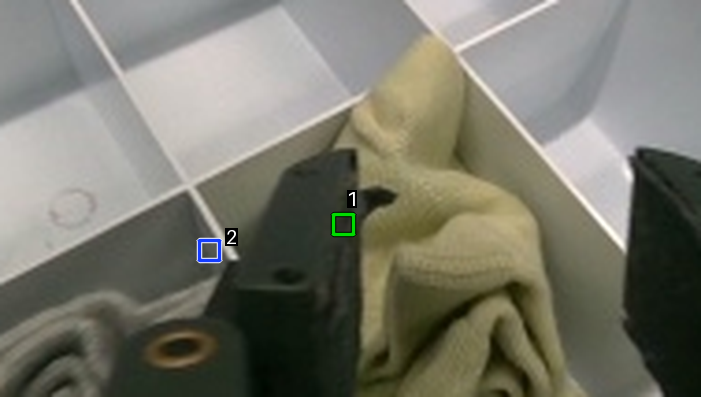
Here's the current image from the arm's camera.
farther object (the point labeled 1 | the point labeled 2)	the point labeled 2
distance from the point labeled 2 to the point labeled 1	8.0cm
